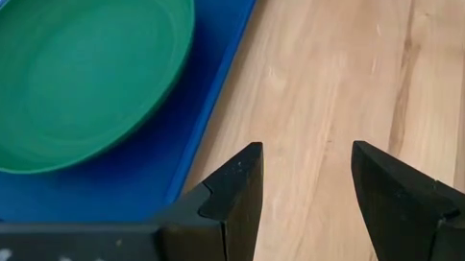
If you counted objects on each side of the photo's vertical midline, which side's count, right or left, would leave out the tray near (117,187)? right
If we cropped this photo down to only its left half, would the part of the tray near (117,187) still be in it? yes
